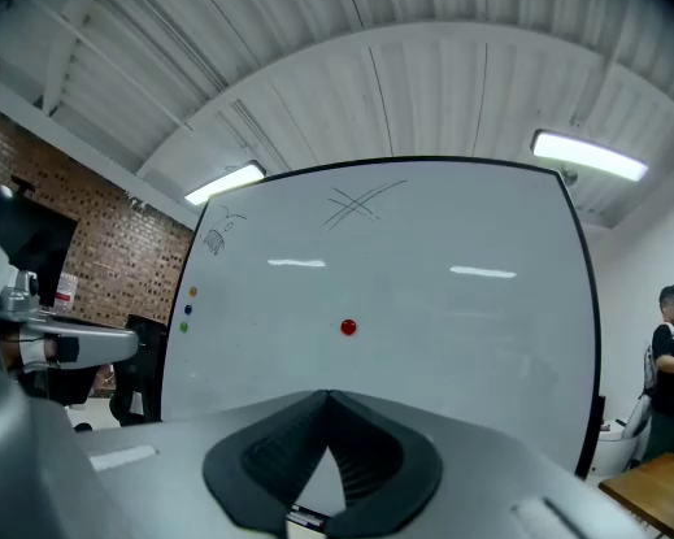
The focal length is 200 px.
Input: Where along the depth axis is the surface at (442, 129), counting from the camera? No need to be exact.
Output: 1567 millimetres.
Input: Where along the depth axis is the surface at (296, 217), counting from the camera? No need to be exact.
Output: 526 millimetres.
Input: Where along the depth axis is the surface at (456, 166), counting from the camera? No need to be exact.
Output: 454 millimetres.
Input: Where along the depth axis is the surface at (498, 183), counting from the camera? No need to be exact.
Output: 405 millimetres.
